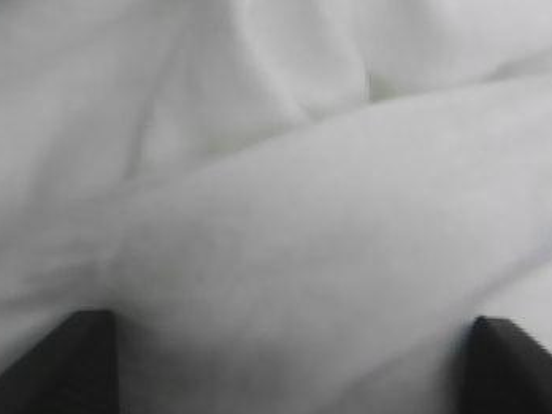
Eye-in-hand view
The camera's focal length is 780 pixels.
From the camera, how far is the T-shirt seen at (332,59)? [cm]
12.2cm.
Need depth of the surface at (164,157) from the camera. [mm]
124mm.
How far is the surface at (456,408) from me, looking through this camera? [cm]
12.6cm.
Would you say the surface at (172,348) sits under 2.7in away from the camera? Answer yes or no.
No.
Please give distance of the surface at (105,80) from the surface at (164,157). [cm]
1.9cm.
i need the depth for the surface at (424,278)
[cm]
12.0cm.
